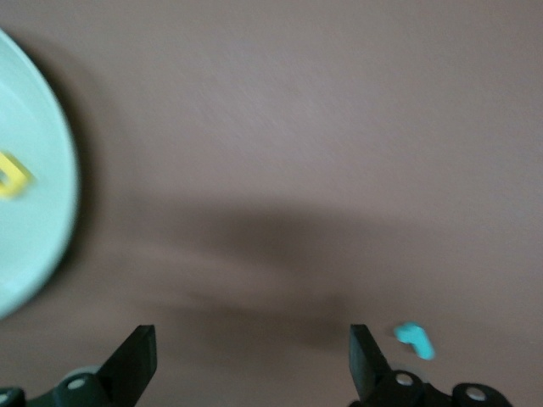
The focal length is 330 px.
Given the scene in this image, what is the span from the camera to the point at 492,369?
23.1 centimetres

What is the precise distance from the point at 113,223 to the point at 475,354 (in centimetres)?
26.5

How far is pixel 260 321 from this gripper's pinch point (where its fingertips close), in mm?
64

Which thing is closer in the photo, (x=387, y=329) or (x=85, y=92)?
(x=85, y=92)

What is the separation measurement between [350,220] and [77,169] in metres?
0.18

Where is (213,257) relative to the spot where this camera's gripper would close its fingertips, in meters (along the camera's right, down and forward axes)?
(-0.030, -0.029, 0.056)

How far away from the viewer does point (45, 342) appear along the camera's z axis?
22.6cm

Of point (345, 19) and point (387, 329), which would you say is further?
point (387, 329)

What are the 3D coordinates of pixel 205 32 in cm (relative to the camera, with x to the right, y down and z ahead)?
(-4.3, -10.9, 20.3)

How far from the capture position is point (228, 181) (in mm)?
215

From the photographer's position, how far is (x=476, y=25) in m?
0.20

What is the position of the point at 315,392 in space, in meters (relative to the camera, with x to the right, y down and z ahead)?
(0.029, 0.132, 0.233)

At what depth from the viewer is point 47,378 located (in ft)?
0.75

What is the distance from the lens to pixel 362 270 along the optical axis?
22.2 centimetres

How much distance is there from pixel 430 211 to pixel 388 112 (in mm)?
71

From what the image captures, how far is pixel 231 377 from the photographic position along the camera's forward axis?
9.10 inches

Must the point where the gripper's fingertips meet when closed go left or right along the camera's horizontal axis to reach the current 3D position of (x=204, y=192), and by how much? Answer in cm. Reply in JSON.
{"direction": "left", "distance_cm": 3.5}

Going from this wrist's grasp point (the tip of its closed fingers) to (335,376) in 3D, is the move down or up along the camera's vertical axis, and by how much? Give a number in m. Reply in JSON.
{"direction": "down", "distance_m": 0.058}

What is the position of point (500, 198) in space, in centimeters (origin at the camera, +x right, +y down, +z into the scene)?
(15.0, -0.6, 21.6)

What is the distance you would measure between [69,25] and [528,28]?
0.28 metres

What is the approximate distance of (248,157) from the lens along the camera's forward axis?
8.38 inches

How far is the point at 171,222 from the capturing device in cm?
21.7

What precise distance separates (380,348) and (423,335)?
0.100 ft

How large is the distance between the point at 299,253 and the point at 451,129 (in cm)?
12.7

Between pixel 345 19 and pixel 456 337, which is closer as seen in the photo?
pixel 345 19
